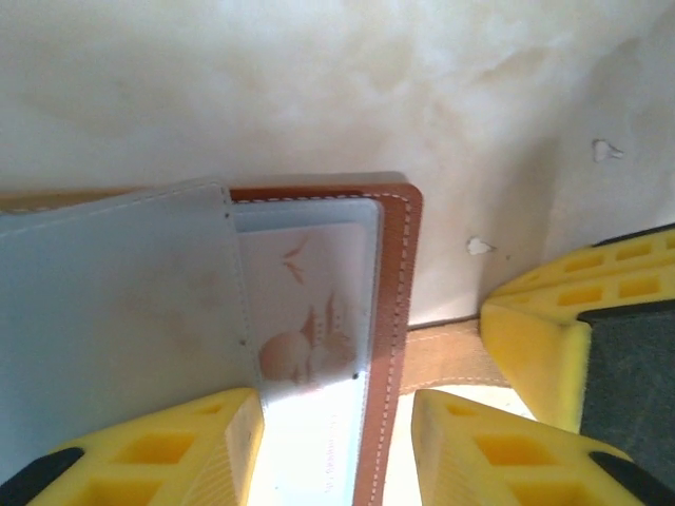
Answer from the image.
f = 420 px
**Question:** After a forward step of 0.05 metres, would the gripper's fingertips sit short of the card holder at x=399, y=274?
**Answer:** No

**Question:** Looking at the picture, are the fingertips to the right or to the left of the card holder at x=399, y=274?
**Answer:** Left

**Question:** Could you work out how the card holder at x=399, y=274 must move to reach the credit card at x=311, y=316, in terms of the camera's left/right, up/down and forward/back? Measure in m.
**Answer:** Left by 0.021 metres / down by 0.009 metres / back by 0.008 metres

